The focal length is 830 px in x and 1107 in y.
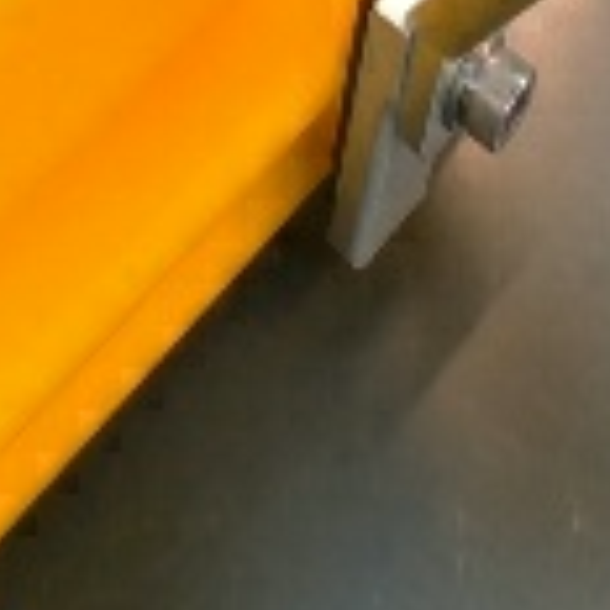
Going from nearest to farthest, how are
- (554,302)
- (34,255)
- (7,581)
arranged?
(34,255), (7,581), (554,302)

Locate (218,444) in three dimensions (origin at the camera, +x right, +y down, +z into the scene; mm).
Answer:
(-14, 17, 135)

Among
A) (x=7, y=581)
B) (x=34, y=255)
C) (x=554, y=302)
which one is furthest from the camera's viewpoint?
(x=554, y=302)

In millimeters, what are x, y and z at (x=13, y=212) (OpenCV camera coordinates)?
(-36, -8, 98)

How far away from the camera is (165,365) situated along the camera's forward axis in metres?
0.141

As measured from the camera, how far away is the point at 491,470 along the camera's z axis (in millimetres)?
136

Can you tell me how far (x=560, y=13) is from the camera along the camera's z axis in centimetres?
18.1

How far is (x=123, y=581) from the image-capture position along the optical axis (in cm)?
12.4

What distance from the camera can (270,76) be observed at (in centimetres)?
11.3

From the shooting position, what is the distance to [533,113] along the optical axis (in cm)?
16.8

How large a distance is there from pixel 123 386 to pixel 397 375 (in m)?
0.048

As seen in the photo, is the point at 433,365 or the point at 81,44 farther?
the point at 433,365

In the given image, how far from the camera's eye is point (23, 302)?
0.315 ft

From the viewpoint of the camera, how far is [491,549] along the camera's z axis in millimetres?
130

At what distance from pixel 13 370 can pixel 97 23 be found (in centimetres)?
3.6

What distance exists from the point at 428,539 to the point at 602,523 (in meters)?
0.026

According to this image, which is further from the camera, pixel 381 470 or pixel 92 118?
pixel 381 470

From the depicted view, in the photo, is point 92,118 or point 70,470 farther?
point 70,470

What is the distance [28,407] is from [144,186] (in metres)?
0.026

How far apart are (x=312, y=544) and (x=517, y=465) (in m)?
0.034

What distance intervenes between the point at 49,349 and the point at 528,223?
9.4cm

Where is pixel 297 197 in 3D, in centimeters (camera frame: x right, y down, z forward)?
(-0.2, -1.3, 13.3)

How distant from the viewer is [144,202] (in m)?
0.104
